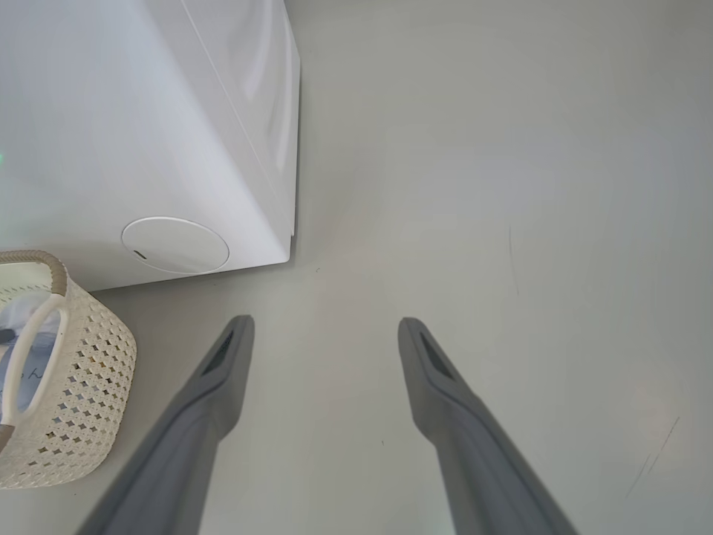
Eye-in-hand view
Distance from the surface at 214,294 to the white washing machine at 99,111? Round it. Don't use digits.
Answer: twenty-five centimetres
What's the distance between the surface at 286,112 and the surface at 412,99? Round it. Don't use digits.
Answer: nineteen centimetres
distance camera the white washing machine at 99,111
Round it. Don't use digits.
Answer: twenty-two centimetres
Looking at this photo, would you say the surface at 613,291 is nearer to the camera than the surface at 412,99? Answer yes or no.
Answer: yes
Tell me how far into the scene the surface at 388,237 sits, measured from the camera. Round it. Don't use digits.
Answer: forty-three centimetres
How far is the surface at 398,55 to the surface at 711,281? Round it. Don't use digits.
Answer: fifty centimetres
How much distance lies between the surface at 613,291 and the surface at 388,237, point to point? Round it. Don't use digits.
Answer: twenty-two centimetres
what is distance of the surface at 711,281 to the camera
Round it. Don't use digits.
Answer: thirty-five centimetres
